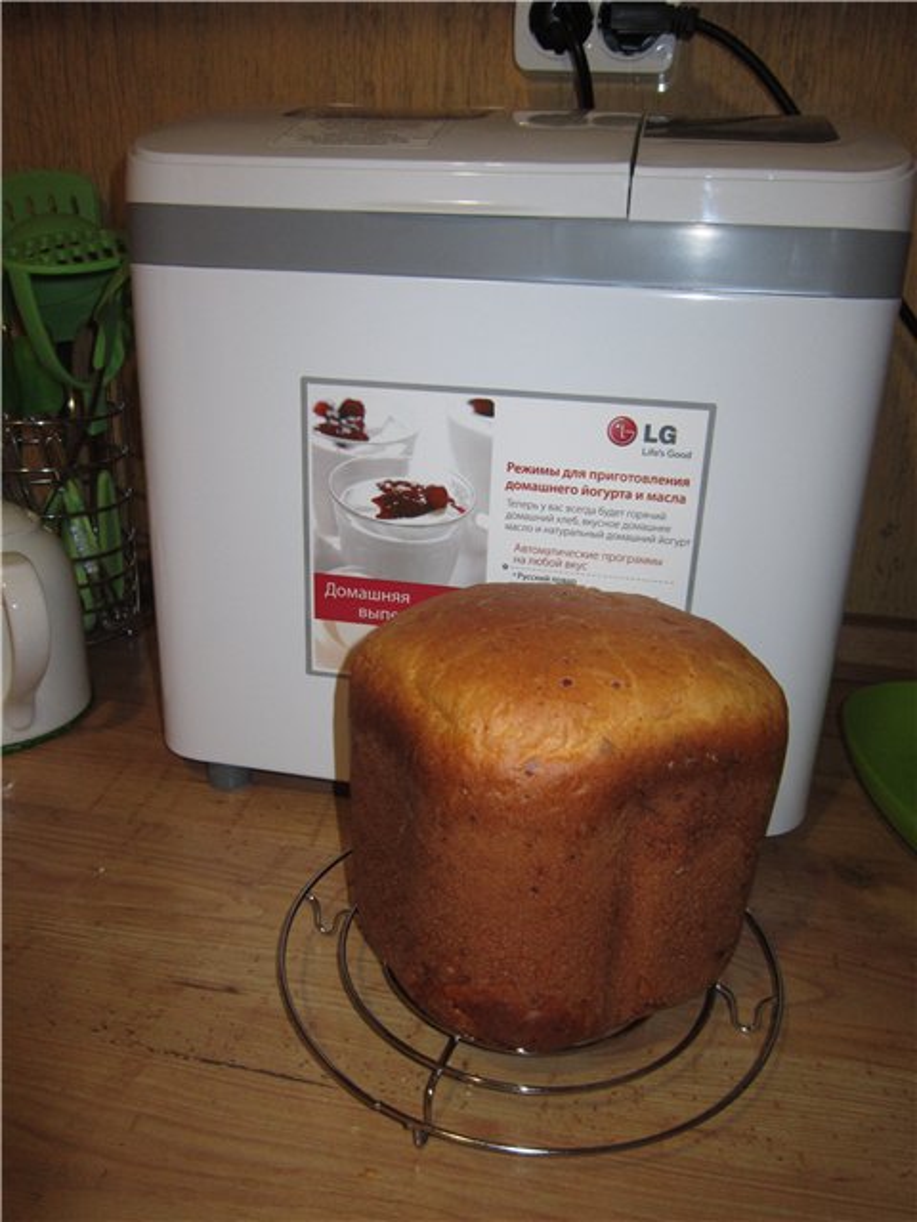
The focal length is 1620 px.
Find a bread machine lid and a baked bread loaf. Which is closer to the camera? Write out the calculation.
Bread machine lid: pixel (392, 161), depth ≈ 60.8 cm
Baked bread loaf: pixel (556, 806), depth ≈ 54.1 cm
Depths: 54.1 < 60.8
Answer: baked bread loaf
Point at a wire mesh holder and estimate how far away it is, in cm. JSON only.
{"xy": [514, 1070], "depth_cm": 59.6}
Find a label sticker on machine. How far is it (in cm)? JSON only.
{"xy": [490, 497], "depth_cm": 64.9}
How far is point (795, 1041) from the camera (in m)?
0.613
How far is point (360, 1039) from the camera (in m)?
0.607
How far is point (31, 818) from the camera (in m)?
0.719
